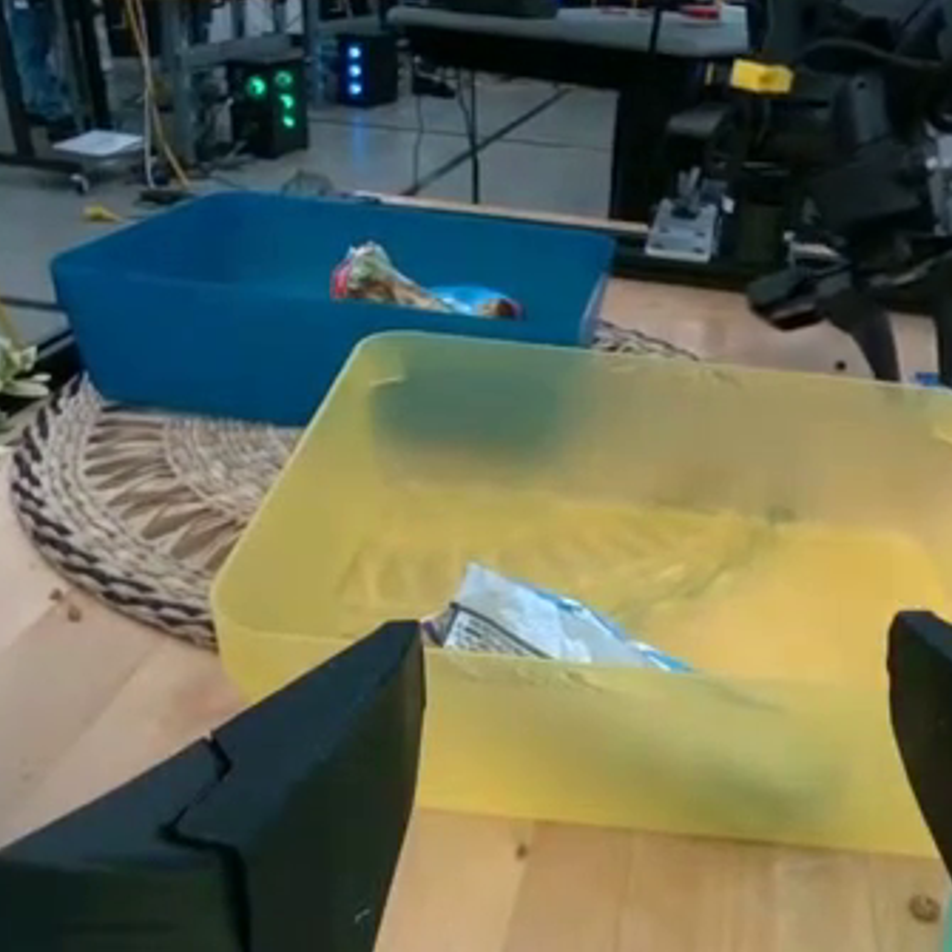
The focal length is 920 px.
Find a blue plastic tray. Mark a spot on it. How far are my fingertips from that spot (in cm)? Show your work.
Where the fingertips would meet: at (649, 643), depth ~ 11.0 cm
Blue plastic tray: at (220, 333), depth ~ 42.9 cm
Forward = object depth - fingertip depth = 42.9 - 11.0 = 31.9 cm
Right of the fingertips ~ -17.1 cm
Down from the fingertips ~ -8.9 cm
Straight-line distance = sqrt(forward**2 + right**2 + down**2) = sqrt(31.9**2 + (-17.1)**2 + (-8.9)**2) = 37.3 cm
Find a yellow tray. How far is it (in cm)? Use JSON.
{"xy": [748, 504], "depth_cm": 41.5}
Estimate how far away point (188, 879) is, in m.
0.054
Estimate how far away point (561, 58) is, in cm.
116.1
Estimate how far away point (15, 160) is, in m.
4.240
